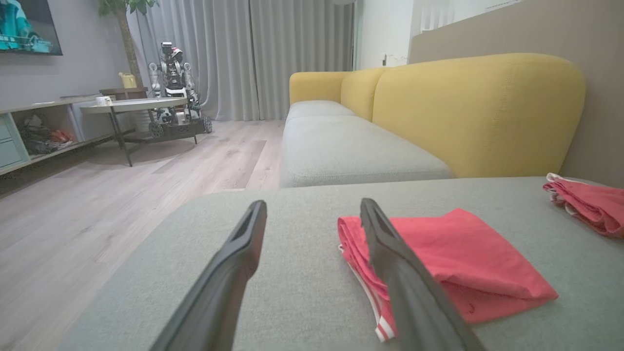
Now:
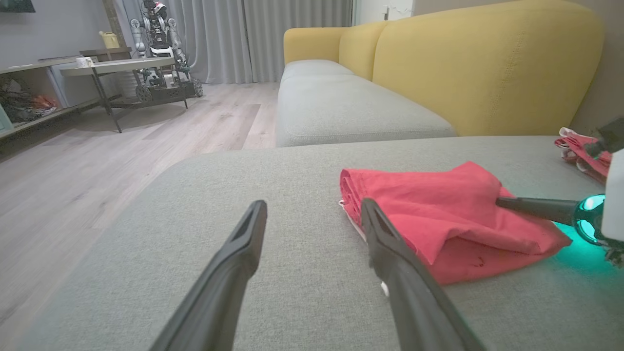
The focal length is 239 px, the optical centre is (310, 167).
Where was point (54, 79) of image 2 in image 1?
[73, 115]
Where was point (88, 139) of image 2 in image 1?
[100, 172]
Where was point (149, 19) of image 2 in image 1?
[166, 63]
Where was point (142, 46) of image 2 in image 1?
[158, 86]
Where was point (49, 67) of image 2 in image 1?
[70, 104]
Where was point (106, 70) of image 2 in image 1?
[123, 109]
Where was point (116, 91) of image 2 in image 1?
[130, 126]
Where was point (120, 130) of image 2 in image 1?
[131, 164]
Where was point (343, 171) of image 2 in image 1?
[339, 219]
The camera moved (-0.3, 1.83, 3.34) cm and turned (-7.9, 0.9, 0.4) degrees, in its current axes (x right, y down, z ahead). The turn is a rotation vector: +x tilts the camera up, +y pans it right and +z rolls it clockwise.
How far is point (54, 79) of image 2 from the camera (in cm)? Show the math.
Same point in image 1: (73, 115)
Lens distortion: too large to triangulate
Depth by eye ~ 164.5 cm
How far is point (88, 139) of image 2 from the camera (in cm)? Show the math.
Same point in image 1: (100, 172)
Lens distortion: too large to triangulate
Depth by eye ~ 162.7 cm
